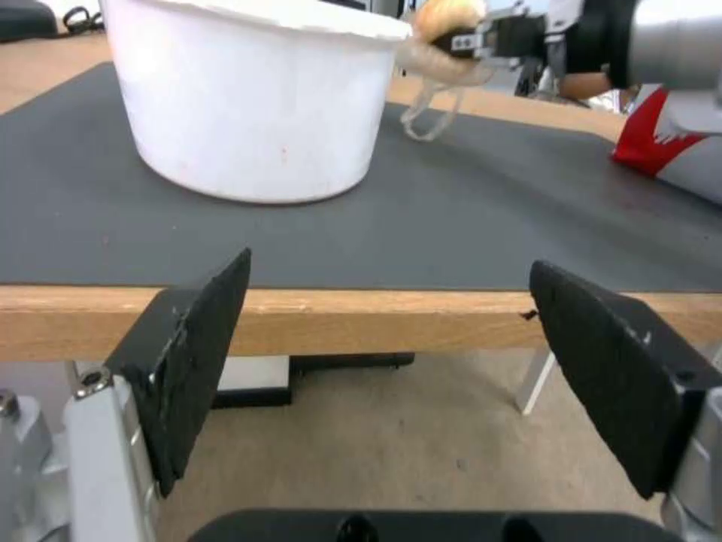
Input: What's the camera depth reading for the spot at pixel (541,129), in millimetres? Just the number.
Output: 597
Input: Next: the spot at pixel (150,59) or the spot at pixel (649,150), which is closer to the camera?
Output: spot at pixel (150,59)
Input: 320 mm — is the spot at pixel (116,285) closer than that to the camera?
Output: yes
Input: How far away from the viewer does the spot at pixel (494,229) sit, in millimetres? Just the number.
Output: 313
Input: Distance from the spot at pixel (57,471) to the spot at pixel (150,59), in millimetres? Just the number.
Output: 209
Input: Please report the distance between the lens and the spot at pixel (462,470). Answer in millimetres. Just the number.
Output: 1111
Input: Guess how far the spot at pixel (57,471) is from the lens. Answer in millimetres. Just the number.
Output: 70
